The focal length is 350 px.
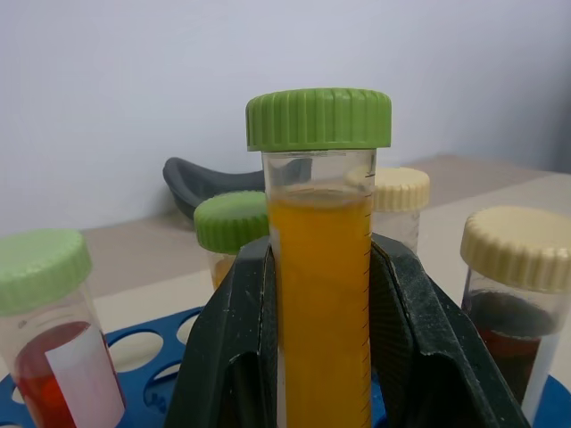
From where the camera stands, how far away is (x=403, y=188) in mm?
146

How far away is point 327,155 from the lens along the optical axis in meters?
0.071

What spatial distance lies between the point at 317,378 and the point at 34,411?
4.31 inches

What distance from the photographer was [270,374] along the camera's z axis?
6.2 centimetres

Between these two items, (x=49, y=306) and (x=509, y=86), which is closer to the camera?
(x=49, y=306)

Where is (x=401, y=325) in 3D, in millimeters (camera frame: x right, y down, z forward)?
(20, 19, 61)

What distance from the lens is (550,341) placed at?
10.5 centimetres

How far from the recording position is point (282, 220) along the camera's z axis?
77mm

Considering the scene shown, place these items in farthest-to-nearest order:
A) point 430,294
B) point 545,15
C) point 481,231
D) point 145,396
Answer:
point 545,15, point 145,396, point 481,231, point 430,294

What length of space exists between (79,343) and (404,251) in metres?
0.116

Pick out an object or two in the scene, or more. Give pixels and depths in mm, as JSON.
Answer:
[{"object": "yellow-orange tube", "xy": [320, 295], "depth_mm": 76}, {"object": "green cap", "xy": [230, 223], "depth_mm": 119}]

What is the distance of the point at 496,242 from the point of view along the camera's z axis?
0.324 feet

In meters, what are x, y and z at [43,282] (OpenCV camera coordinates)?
(-0.076, 0.021, 0.110)

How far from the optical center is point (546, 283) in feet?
0.308

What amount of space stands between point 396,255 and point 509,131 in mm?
927

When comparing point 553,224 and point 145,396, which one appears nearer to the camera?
point 553,224

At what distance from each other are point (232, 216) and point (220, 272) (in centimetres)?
2.2

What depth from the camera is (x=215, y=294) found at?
0.230 feet
